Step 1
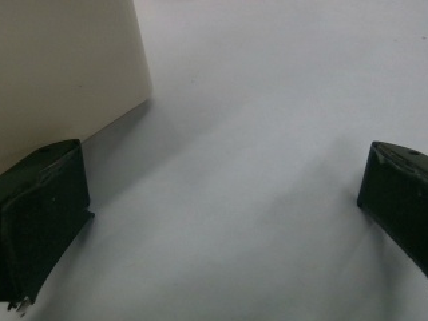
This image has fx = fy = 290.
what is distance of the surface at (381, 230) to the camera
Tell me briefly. The depth is 0.088 meters.
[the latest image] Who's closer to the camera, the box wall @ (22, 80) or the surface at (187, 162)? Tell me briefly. That would be the box wall @ (22, 80).
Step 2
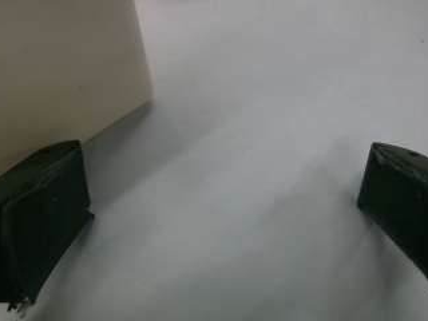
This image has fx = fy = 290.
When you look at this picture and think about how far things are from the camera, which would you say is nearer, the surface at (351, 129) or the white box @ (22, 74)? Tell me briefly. That's the white box @ (22, 74).
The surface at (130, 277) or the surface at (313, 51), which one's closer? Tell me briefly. The surface at (130, 277) is nearer.
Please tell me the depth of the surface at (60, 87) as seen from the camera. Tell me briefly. That's 0.078 meters.
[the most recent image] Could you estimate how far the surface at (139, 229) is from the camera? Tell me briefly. Depth: 0.092 meters.
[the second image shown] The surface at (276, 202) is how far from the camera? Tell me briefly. Approximately 0.098 meters.
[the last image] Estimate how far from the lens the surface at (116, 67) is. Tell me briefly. Maybe 0.089 meters.
